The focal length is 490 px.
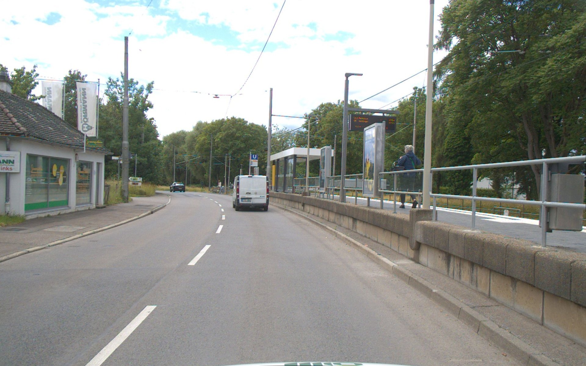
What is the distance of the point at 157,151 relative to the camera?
5673 centimetres

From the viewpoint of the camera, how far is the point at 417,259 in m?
9.17

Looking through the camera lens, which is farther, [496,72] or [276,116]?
[276,116]

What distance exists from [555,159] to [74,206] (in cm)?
1973

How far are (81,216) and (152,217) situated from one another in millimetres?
3760

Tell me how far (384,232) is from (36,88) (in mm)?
20775

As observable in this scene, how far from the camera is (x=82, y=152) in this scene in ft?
70.6

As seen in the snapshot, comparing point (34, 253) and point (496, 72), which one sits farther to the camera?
point (496, 72)

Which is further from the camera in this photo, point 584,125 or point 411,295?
point 584,125

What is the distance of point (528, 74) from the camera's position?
25.8m

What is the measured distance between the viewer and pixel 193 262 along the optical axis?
9.48 m

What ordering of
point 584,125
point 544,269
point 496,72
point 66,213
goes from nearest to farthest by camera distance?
point 544,269
point 66,213
point 584,125
point 496,72

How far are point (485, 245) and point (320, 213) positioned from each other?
604 inches

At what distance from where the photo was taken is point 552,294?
480 cm

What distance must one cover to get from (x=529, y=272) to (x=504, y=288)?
31.6 inches

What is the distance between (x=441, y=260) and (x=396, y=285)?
84 centimetres

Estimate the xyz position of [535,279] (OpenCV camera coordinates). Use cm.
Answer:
(241, 96, 500)

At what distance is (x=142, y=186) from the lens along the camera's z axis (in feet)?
154

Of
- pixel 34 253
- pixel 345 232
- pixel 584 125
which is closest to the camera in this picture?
pixel 34 253

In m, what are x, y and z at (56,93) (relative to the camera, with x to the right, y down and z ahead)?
(-15.11, -5.15, 30.80)

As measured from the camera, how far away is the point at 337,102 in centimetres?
7212

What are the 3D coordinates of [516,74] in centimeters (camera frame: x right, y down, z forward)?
(1189, -547, 2677)

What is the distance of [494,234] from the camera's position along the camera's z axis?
21.9ft
